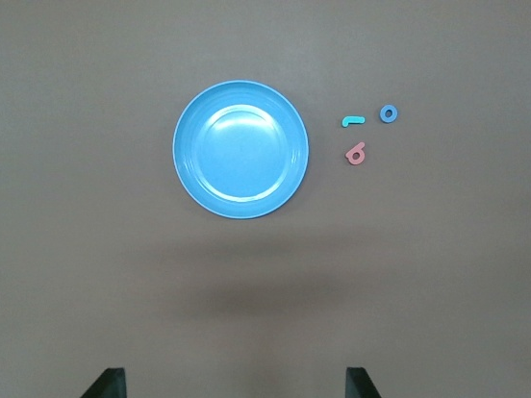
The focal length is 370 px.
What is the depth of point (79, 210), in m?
0.590
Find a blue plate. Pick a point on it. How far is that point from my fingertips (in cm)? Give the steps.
Where the fingertips would meet: at (237, 375), depth ≈ 16.4 cm
Blue plate: at (240, 143), depth ≈ 55.8 cm
Forward = object depth − fingertip depth = 55.8 − 16.4 = 39.4 cm
Right of the fingertips ≈ -2.1 cm
Down from the fingertips ≈ -19.9 cm
Total distance = √(forward² + right² + down²) = √(39.4² + (-2.1)² + (-19.9)²) = 44.2 cm
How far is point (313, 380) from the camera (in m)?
0.654
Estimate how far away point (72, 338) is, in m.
0.644
